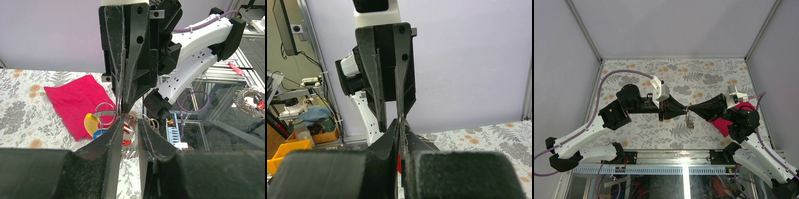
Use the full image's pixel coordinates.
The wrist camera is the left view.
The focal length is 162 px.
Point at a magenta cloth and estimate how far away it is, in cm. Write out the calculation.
Location: (74, 99)
Edges: (60, 117), (104, 88)
Apparent size = √((104 - 60)² + (117 - 88)²) = 53 px
True size ≈ 20.8 cm
Depth = focal length × true size / apparent size = 162 × 20.8 / 53 = 63.6 cm
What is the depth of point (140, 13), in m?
0.174
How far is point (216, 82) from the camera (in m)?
0.789
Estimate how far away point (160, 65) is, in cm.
31.8
